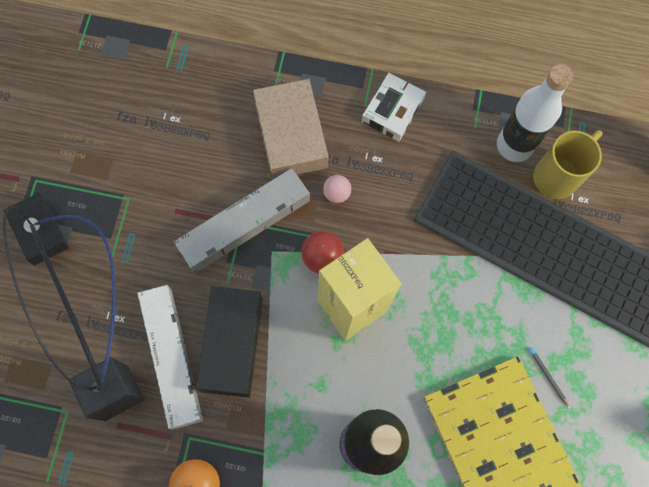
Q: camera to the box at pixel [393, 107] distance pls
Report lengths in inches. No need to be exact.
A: Approximately 47 in
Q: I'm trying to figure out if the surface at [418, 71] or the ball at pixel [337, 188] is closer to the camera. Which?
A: The ball at pixel [337, 188]
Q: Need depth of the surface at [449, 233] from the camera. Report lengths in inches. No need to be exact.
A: Approximately 46 in
